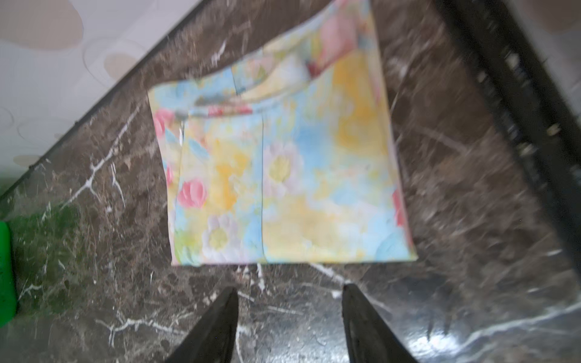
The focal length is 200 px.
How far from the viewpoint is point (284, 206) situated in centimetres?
18.0

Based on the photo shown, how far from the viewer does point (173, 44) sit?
26.9 centimetres

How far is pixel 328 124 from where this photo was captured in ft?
0.51

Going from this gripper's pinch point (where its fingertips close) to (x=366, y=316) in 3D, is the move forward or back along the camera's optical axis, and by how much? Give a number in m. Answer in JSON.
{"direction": "back", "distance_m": 0.023}

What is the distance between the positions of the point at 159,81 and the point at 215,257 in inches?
9.27

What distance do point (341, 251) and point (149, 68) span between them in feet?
1.09

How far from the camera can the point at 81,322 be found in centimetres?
34.1

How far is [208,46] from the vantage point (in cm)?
24.7

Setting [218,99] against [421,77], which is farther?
[218,99]

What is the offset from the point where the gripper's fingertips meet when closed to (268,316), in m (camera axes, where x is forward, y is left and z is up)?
(0.119, 0.023, -0.083)

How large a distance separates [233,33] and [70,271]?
0.46 metres

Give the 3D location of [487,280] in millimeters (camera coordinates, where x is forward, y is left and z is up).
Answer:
(149, -146, -68)

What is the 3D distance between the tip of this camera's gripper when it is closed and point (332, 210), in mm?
81

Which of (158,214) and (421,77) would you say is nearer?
(421,77)

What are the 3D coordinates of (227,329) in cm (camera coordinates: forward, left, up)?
(8.2, 2.5, -5.6)

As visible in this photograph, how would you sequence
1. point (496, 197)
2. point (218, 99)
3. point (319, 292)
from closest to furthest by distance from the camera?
point (496, 197) < point (319, 292) < point (218, 99)

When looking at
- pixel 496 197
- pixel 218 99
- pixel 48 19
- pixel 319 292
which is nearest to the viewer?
pixel 496 197

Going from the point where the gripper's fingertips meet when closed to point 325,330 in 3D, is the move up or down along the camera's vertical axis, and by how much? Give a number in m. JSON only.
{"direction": "down", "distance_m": 0.082}

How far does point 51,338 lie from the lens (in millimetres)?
376

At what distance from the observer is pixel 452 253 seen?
15.7 cm

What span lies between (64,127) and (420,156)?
1.941 feet

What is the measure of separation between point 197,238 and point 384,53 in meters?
0.24

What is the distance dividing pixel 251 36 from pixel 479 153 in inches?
9.27

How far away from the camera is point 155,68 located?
28.1 centimetres

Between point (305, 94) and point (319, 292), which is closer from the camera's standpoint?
point (305, 94)

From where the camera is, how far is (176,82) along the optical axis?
0.27 metres

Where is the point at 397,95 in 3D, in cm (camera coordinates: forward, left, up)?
(17.0, -9.0, 6.6)
